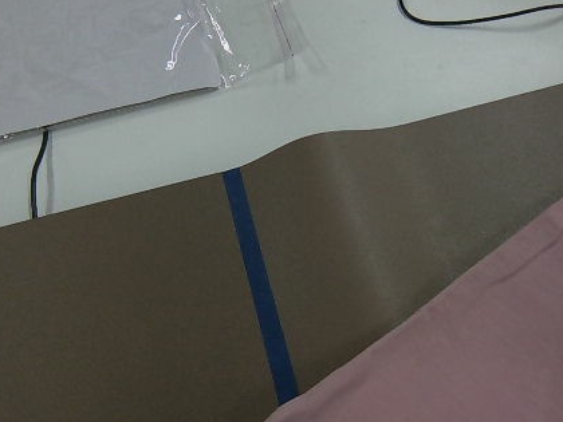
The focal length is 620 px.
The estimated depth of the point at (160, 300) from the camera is 31.2 centimetres.
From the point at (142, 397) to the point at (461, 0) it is 44.1 centimetres.
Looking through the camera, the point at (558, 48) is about 51.1 centimetres away.
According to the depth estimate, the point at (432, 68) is 51.3 centimetres from the camera.
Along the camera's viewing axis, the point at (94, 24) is 57.4 centimetres out.
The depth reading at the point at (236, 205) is 33.7 centimetres.
